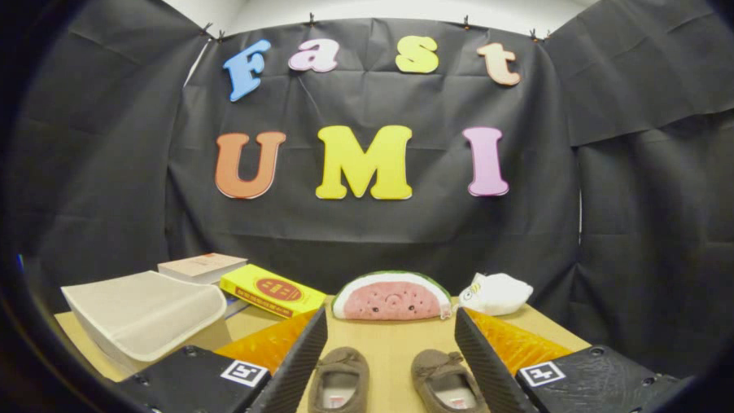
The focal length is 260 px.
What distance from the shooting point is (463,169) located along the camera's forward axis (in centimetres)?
91.1

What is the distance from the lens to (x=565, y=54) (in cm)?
72.3

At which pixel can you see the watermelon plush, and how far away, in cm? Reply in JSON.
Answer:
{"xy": [391, 296], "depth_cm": 60.3}

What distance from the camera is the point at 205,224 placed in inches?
38.10

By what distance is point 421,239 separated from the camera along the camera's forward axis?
0.911 m

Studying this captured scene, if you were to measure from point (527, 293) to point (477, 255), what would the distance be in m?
0.375

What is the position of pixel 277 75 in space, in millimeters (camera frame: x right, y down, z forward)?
(-429, -661, 991)

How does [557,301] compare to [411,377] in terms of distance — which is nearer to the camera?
[411,377]

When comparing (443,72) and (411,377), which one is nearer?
(411,377)

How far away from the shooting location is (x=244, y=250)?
959mm

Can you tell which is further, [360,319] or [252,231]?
[252,231]

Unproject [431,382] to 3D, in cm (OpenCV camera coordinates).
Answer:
(7.4, 27.4, 26.6)

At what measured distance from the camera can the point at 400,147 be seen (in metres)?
0.943

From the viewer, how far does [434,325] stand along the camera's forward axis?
0.586 metres

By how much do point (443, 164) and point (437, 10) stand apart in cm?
97.0

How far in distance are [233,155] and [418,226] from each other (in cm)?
83.1

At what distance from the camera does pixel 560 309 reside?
77.5 cm

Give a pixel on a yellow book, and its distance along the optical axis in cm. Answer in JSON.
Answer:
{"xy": [273, 289], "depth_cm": 63.5}

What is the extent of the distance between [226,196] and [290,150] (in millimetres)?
352

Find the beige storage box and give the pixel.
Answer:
(145, 314)
